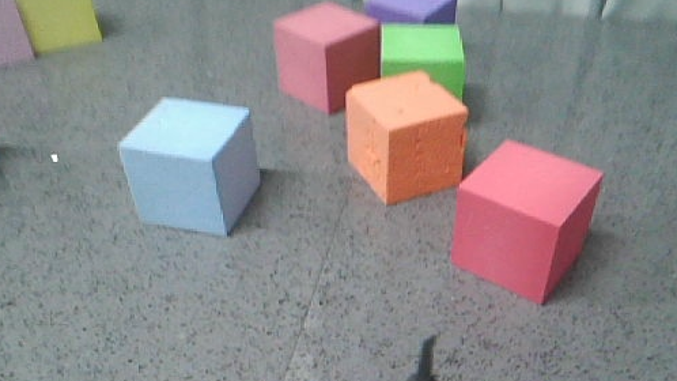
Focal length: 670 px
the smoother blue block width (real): 0.092 metres
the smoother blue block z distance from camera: 0.393 metres
